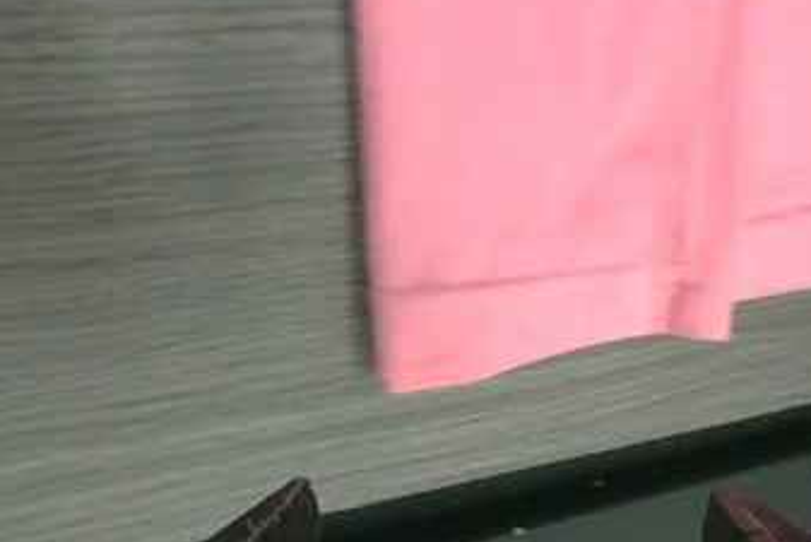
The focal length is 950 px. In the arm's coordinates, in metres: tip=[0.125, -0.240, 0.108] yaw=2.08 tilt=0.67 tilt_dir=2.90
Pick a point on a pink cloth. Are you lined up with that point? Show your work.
Pink cloth: at (689, 56)
Spot straight below the gripper: (324, 332)
Offset right in the image ≈ 0.102 m
Offset up in the image ≈ 0.061 m
Image right, in the arm's axes = (cos(yaw), sin(yaw)) = (cos(2.08), sin(2.08)) = (-0.487, 0.873)
Image up, in the arm's axes = (-sin(yaw), cos(yaw)) = (-0.873, -0.487)
Move = offset right × image right + offset up × image up = 0.102 × (-0.487, 0.873) + 0.061 × (-0.873, -0.487) = (-0.103, 0.059) m
New position = tip + move = (0.125, -0.240) + (-0.103, 0.059) = (0.022, -0.181) m
Distance to move = √((-0.103)² + 0.059²) = 0.119 m
Lined up (within 0.02 m)? 0.119 ≥ 0.02, so no
